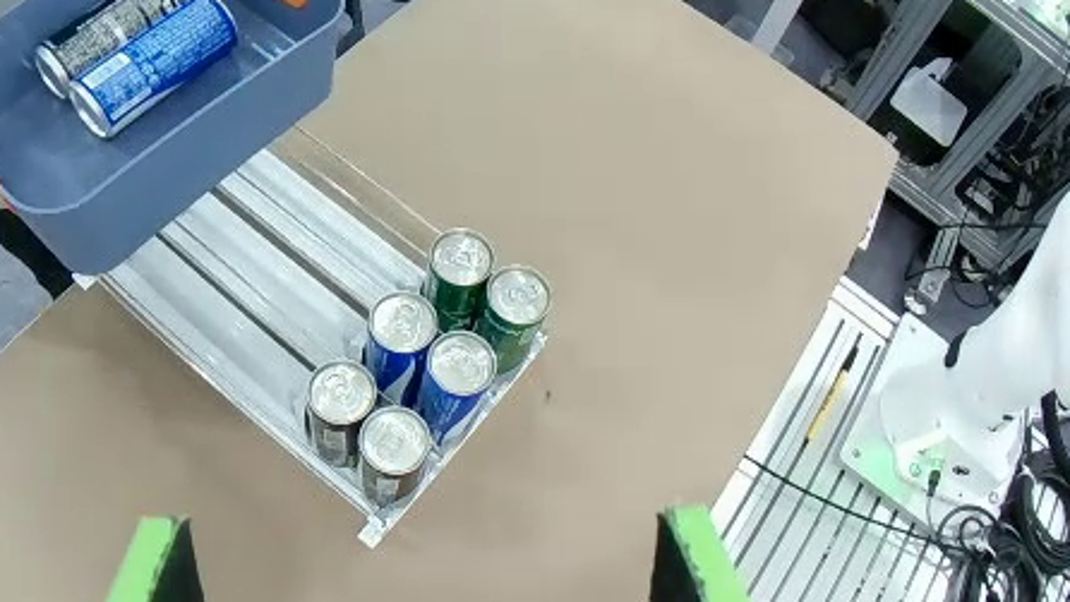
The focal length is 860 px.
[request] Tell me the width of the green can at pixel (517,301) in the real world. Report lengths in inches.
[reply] about 1.8 inches
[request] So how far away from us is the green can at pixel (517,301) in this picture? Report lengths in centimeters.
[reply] about 66.4 centimeters
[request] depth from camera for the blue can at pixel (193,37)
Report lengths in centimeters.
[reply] about 62.5 centimeters
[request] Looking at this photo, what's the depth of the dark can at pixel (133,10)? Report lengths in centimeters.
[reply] about 62.7 centimeters
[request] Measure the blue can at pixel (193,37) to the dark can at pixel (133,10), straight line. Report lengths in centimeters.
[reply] about 5.7 centimeters
